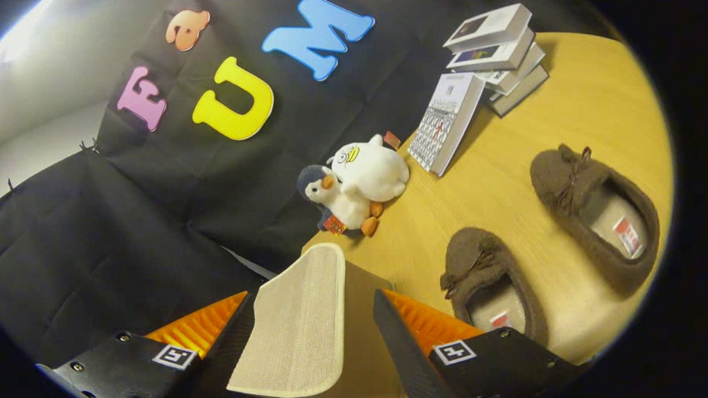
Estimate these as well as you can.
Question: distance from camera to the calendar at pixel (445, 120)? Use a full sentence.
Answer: The distance from the camera to the calendar at pixel (445, 120) is 19.1 in.

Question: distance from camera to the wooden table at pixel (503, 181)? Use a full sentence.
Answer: The distance from the camera to the wooden table at pixel (503, 181) is 14.0 in.

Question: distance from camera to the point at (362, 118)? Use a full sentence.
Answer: The distance from the camera to the point at (362, 118) is 33.4 in.

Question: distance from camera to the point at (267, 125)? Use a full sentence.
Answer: The distance from the camera to the point at (267, 125) is 33.1 in.

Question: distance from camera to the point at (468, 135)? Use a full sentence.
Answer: The distance from the camera to the point at (468, 135) is 19.1 in.

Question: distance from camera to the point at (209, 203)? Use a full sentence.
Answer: The distance from the camera to the point at (209, 203) is 37.3 in.

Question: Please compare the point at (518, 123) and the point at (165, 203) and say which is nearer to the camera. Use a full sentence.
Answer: Weighing the point at (518, 123) against the point at (165, 203) for camera distance, the nearer is the point at (518, 123).

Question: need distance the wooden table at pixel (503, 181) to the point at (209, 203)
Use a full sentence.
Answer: From the wooden table at pixel (503, 181) to the point at (209, 203) it is 41.6 in.

